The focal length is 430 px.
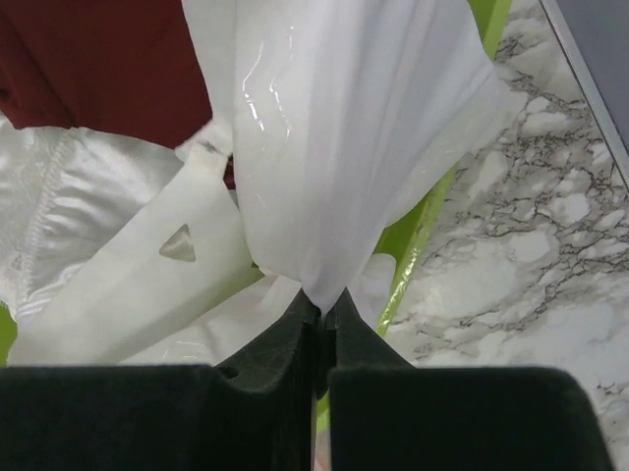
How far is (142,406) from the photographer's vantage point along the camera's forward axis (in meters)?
0.033

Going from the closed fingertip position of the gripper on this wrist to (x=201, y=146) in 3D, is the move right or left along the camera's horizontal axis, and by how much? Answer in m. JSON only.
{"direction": "left", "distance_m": 0.062}

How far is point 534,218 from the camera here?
303mm

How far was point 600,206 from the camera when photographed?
0.996 ft

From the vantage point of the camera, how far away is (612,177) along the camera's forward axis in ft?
0.990

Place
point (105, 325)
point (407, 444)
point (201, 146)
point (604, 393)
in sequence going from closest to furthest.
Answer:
point (407, 444), point (105, 325), point (201, 146), point (604, 393)

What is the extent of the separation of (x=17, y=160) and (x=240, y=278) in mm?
141

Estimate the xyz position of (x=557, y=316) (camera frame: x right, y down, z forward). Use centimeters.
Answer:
(18.6, 6.2, 31.1)

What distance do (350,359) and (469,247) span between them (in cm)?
24.8

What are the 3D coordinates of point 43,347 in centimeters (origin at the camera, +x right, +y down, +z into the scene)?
(-12.3, 5.1, 20.1)

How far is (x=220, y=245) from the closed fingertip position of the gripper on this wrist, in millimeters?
83

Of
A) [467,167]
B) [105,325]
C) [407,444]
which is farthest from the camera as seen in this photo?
[467,167]

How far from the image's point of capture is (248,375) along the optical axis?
7.3 centimetres

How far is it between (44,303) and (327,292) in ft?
0.504

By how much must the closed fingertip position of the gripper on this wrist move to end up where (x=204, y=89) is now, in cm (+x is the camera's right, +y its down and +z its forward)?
(-6.2, -9.7, 8.2)

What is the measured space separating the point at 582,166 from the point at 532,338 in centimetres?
13.4

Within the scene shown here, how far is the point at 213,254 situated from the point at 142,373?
18.2 centimetres

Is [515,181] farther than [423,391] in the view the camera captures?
Yes

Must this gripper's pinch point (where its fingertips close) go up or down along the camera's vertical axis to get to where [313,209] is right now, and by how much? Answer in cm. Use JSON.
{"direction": "up", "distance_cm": 2.7}

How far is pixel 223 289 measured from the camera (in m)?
0.215

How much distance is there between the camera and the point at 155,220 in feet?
0.696

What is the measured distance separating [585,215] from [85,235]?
0.334 metres

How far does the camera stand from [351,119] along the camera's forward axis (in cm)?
12.4

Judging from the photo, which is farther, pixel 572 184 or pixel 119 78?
pixel 572 184

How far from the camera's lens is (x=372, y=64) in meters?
0.125

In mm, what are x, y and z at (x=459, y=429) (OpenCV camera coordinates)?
(11, 14, 30)

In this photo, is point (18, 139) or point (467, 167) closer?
point (18, 139)
